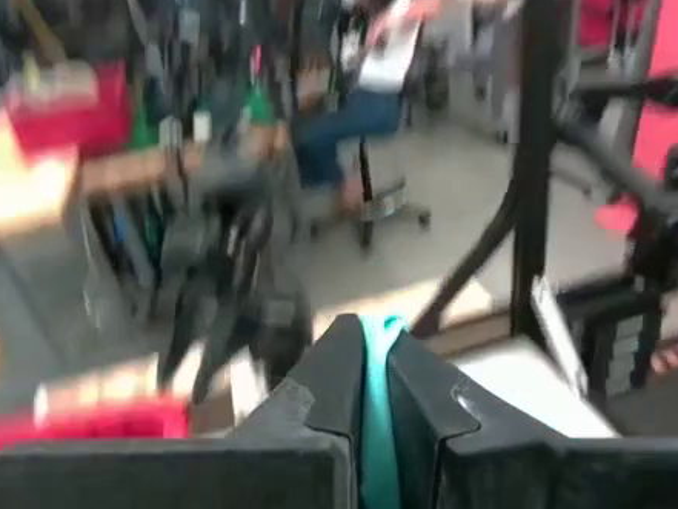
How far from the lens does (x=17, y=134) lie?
1.718 metres

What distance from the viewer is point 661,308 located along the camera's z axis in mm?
836

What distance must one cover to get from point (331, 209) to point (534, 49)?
2.418 m

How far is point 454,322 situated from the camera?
82.9cm

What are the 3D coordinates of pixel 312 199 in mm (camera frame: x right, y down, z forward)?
(-159, -328, 2958)

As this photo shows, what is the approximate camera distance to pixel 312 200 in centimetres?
296.0

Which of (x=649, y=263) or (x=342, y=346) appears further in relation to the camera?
(x=649, y=263)

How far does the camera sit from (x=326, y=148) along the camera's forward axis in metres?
2.678

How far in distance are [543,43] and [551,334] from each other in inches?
15.33

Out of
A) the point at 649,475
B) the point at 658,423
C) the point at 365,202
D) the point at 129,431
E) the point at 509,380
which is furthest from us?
the point at 365,202

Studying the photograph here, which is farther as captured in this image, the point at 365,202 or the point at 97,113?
the point at 365,202

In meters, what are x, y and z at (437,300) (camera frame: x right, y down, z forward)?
(0.138, 0.065, 0.714)

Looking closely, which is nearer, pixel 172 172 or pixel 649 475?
pixel 649 475

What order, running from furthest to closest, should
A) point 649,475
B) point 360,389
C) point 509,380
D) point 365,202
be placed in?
point 365,202
point 509,380
point 360,389
point 649,475

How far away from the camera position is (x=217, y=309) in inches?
18.51

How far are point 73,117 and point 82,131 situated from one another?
0.057m

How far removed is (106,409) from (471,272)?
0.488 metres

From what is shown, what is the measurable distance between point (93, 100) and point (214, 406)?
1.513 m

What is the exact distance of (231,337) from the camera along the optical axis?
0.474 meters

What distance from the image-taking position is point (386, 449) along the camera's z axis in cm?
9.1

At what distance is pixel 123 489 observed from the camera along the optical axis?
35 mm

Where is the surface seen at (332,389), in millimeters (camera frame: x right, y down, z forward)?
(-1, 19, 71)

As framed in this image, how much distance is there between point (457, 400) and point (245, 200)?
0.441m
